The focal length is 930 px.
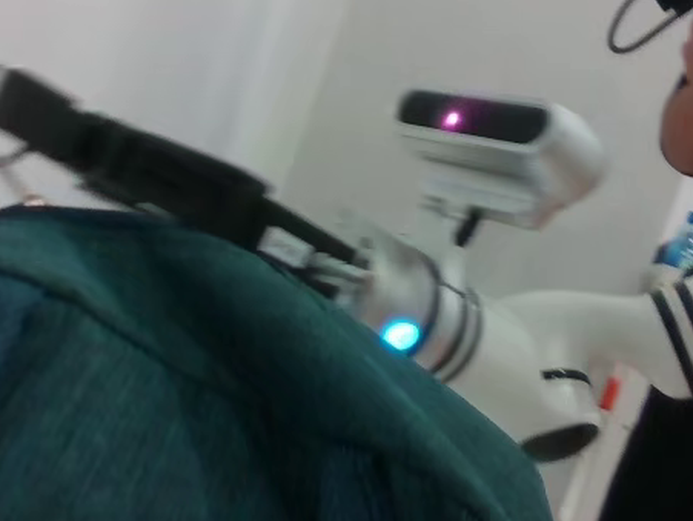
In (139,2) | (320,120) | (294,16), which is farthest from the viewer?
(320,120)

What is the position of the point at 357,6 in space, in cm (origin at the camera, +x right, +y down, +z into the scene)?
(1.8, -42.1, 157.5)

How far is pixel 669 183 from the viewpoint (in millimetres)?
1592

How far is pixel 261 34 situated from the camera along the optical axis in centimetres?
119.8

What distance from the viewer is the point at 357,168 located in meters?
1.585

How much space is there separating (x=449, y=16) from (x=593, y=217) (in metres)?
0.415

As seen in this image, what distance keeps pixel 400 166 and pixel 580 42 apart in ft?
1.175

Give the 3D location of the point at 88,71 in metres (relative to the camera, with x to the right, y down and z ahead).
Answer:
(-0.221, -0.162, 0.807)

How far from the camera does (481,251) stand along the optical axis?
5.222 ft

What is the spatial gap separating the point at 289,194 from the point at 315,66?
0.216 metres

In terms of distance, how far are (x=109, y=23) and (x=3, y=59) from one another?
0.151 m

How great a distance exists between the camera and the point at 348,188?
5.201 ft

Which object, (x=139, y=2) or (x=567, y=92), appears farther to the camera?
(x=567, y=92)

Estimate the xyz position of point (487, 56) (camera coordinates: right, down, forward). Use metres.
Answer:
(0.235, -0.340, 1.577)

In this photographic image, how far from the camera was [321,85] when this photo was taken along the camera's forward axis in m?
1.572

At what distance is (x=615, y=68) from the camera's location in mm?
1579

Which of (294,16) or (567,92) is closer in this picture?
(294,16)

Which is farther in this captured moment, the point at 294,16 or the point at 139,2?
the point at 294,16

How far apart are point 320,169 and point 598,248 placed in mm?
489

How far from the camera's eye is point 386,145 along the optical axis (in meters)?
1.586

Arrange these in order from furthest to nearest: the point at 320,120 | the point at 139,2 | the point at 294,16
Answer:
the point at 320,120, the point at 294,16, the point at 139,2

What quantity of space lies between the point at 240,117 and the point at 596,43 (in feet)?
2.210

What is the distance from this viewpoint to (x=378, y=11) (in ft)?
5.168
